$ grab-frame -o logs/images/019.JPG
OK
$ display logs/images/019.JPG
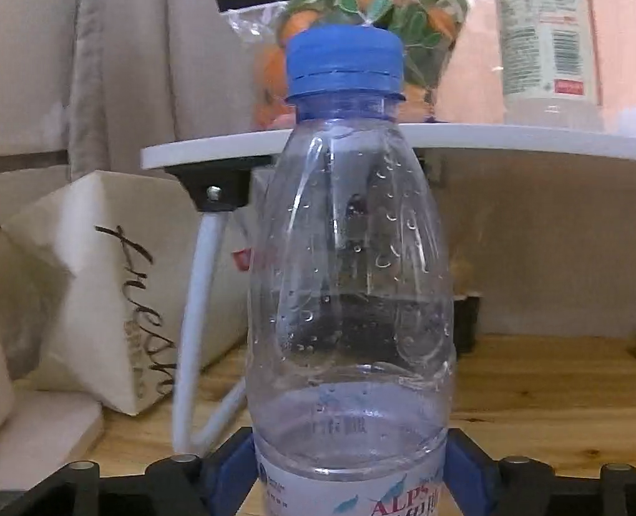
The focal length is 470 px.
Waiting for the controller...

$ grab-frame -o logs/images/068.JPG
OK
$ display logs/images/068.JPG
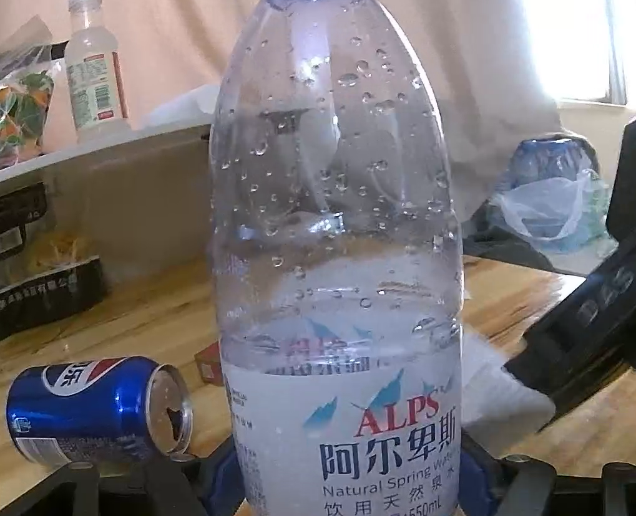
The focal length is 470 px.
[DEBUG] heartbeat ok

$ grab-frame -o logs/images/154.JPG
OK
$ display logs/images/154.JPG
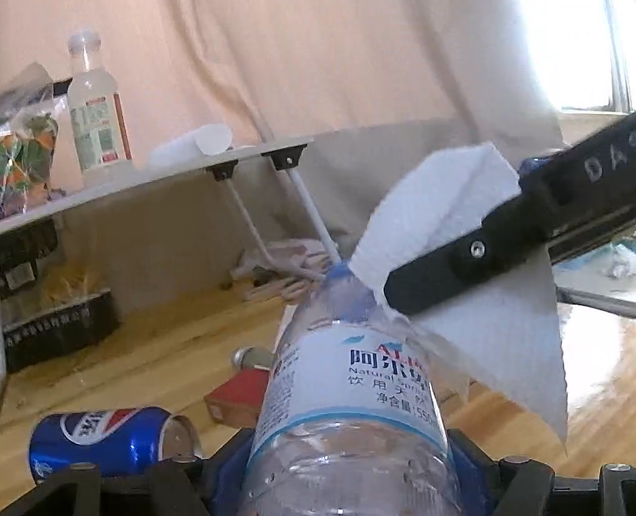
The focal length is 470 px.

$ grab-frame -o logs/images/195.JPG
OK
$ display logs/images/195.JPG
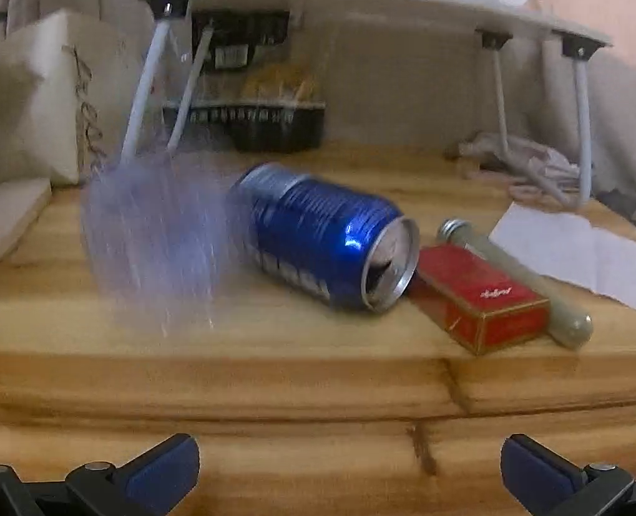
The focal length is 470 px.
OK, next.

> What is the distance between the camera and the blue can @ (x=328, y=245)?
23.0 cm
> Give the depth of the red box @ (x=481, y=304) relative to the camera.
22.3 cm
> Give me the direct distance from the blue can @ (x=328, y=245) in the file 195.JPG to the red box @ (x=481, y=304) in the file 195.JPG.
8.2 cm
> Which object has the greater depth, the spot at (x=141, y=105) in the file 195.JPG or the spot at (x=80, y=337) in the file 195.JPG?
the spot at (x=141, y=105) in the file 195.JPG
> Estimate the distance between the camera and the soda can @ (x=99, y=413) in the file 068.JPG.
21.1 cm
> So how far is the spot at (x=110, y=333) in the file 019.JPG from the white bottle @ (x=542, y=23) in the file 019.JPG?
34.3 cm
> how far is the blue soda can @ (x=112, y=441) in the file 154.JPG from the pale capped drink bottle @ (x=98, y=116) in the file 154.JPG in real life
35.5 cm
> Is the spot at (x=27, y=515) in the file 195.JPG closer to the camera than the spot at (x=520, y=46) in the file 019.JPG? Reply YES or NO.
YES
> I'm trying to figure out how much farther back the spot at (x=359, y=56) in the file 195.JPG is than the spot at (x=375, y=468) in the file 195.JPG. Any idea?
44.7 cm
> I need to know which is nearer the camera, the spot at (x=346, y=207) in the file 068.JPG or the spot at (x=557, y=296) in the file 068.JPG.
the spot at (x=346, y=207) in the file 068.JPG
